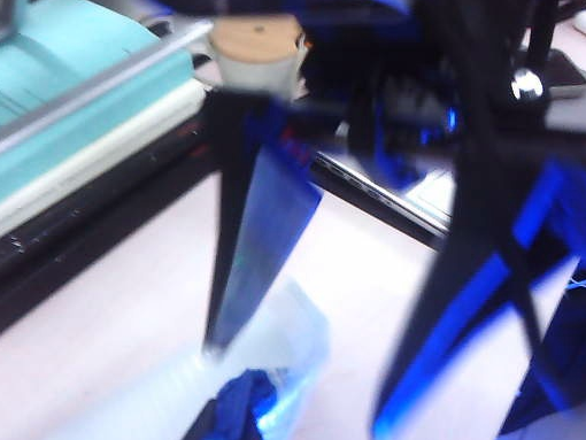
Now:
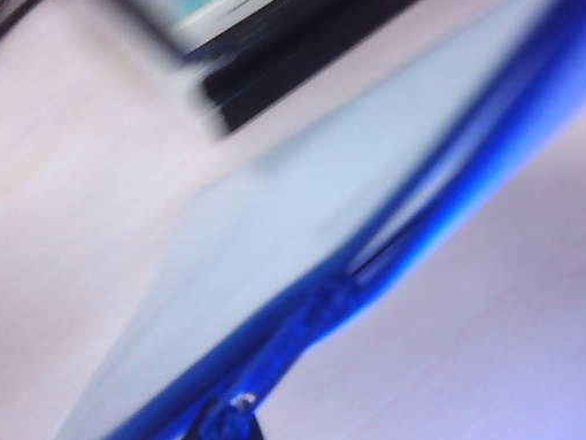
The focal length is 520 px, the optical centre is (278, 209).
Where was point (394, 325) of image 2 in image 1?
out of view
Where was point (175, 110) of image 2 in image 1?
out of view
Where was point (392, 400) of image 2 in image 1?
out of view
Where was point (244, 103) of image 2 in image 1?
[2, 312]
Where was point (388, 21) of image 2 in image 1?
[145, 223]
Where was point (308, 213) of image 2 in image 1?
[61, 414]
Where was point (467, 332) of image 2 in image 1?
out of view
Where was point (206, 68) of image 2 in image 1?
out of view
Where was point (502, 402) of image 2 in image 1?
out of view
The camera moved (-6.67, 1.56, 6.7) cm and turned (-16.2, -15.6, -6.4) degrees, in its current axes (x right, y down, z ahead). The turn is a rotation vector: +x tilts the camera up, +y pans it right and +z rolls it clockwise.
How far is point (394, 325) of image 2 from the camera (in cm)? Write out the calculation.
Match in image 1: out of view, so can't triangulate
Depth by eye: about 28.8 cm
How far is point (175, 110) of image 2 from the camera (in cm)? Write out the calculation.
Match in image 1: out of view, so can't triangulate
Depth by eye: about 37.9 cm
